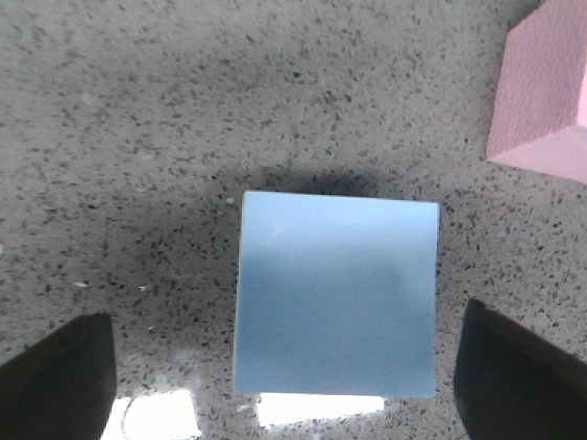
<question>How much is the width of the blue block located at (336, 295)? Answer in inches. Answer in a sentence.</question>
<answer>The true width of the blue block located at (336, 295) is 2.4 in.</answer>
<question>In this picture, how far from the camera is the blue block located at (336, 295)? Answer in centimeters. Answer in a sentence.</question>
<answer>Along the camera's viewing axis, the blue block located at (336, 295) is 15.4 cm out.</answer>
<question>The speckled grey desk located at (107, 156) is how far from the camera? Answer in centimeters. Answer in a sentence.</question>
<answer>Looking through the camera, the speckled grey desk located at (107, 156) is about 21.0 cm away.</answer>
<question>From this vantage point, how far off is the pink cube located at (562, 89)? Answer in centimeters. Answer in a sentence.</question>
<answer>Looking through the camera, the pink cube located at (562, 89) is about 17.8 cm away.</answer>
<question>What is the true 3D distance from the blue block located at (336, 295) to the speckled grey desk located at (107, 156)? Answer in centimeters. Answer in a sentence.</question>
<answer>A straight line from the blue block located at (336, 295) to the speckled grey desk located at (107, 156) would be 11.5 cm long.</answer>
